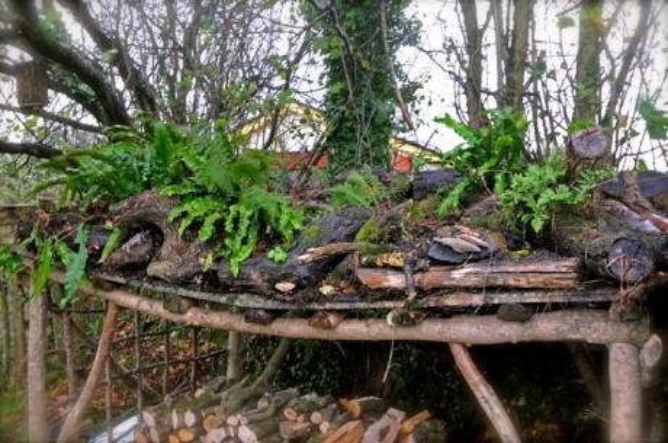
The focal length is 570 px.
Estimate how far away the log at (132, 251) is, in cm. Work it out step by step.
Edge pixels: (108, 266), (152, 230)
True size ≈ 39.8 cm
Apparent size = √((152 - 108)² + (266 - 230)²) = 57 px
Depth = focal length × true size / apparent size = 570 × 39.8 / 57 = 398.0 cm
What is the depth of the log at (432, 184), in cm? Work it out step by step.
Edge pixels: (411, 194), (458, 173)
True size ≈ 37.8 cm
Apparent size = √((458 - 411)² + (194 - 173)²) = 51 px
Depth = focal length × true size / apparent size = 570 × 37.8 / 51 = 422.5 cm
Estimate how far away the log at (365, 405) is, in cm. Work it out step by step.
Edge pixels: (343, 408), (386, 405)
True size ≈ 31.5 cm
Apparent size = √((386 - 343)² + (408 - 405)²) = 43 px
Depth = focal length × true size / apparent size = 570 × 31.5 / 43 = 417.6 cm
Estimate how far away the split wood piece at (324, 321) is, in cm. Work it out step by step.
Edge pixels: (307, 319), (343, 320)
True size ≈ 21.1 cm
Apparent size = √((343 - 307)² + (320 - 319)²) = 36 px
Depth = focal length × true size / apparent size = 570 × 21.1 / 36 = 334.1 cm
